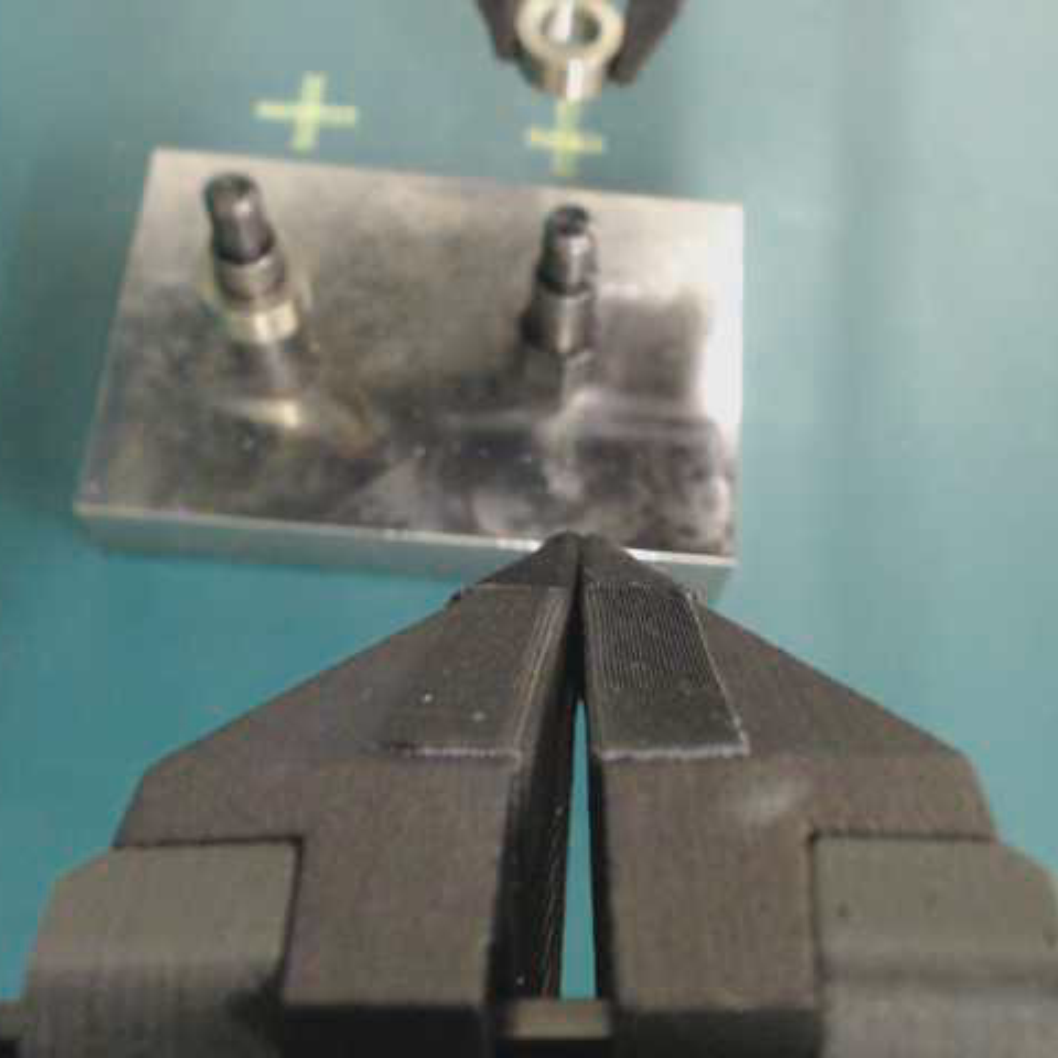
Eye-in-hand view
The metal plate at (389, 439) — how long is it? 149 millimetres
how far the yellow cross at (311, 111) from the metal plate at (389, 439) 119 millimetres
